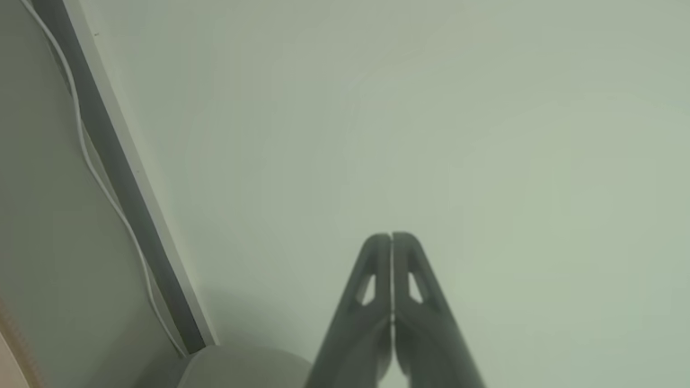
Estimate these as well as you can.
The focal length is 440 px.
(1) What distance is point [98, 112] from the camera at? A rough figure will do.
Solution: 72 centimeters
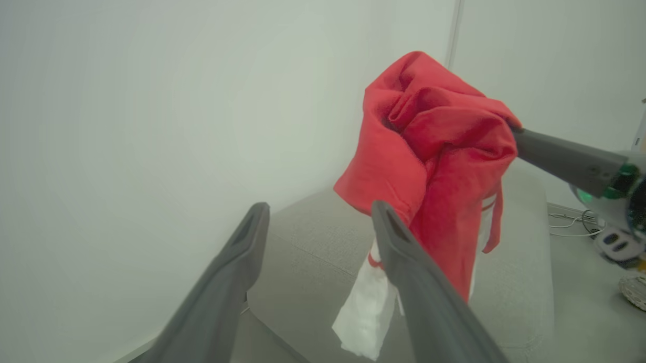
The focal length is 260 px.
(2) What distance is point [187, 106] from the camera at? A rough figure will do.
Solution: 51 centimeters
